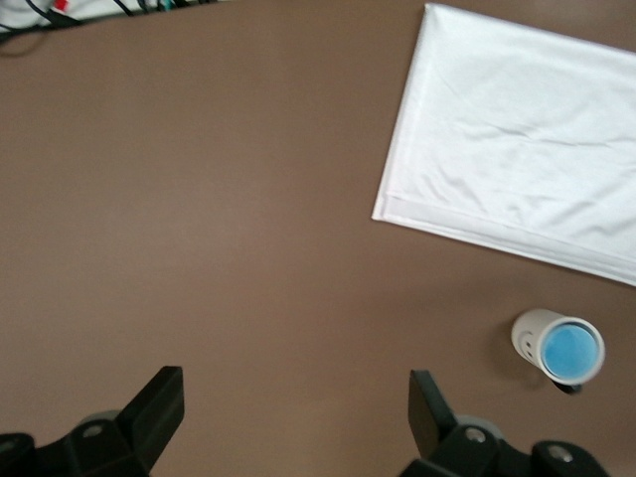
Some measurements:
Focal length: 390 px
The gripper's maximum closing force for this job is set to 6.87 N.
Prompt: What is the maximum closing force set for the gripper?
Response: 6.87 N

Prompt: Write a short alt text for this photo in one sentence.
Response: A white mug with a blue inside and a white cloth lie on a brown surface, with black gripper parts at the bottom edge.

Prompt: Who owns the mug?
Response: Can't tell from the photo.

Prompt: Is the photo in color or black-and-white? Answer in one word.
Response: Color

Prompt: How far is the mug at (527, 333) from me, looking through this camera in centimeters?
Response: 58.0 cm

